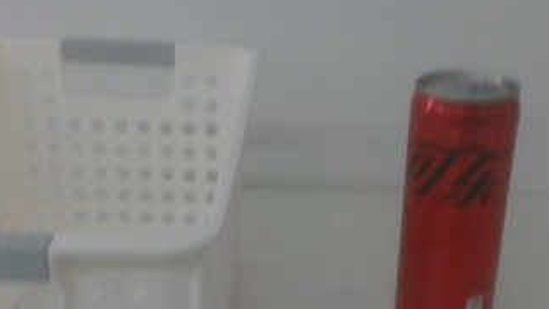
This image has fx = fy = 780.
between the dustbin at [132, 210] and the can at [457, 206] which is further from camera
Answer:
the dustbin
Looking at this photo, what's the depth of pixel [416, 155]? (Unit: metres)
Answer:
approx. 0.402 m
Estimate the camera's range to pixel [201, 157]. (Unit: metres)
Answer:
approx. 0.504 m
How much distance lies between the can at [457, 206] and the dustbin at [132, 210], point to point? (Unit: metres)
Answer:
approx. 0.226 m
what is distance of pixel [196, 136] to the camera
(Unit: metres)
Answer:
approx. 0.499 m
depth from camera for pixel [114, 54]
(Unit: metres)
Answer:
approx. 0.484 m
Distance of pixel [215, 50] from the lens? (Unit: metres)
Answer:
approx. 0.479 m
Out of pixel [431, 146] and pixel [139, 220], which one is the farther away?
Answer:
pixel [139, 220]
